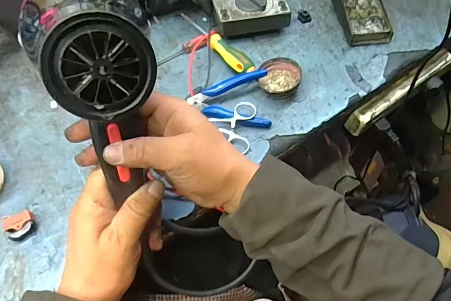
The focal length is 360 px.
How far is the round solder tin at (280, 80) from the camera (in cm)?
51.0
